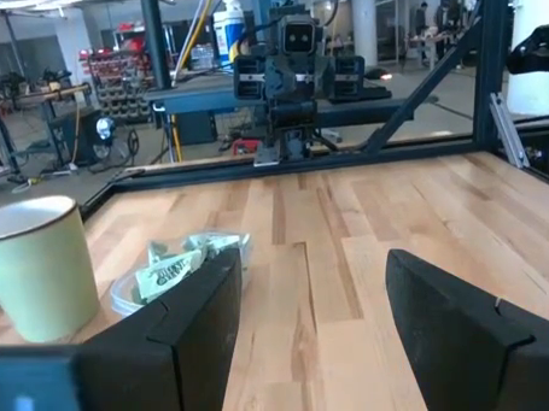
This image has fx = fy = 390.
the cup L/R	left
